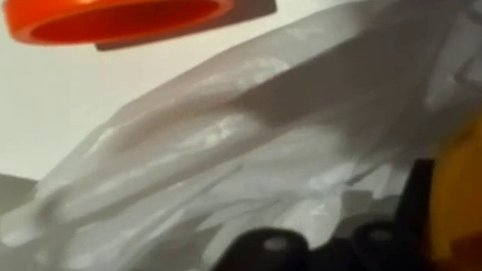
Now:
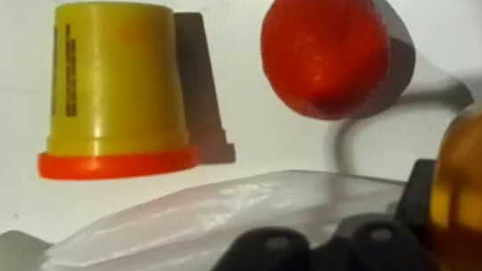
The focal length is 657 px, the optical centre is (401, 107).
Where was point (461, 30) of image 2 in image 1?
out of view
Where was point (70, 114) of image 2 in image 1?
out of view
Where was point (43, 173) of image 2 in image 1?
[13, 26]
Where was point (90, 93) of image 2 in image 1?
out of view
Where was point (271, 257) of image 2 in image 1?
on the gripper
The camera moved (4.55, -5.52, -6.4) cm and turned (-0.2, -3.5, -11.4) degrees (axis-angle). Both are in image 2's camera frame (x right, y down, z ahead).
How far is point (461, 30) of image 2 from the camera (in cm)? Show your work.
Match in image 1: out of view, so can't triangulate
Estimated depth ~ 23.9 cm
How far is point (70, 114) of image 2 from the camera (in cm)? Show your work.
Match in image 1: out of view, so can't triangulate
Estimated depth ~ 20.6 cm
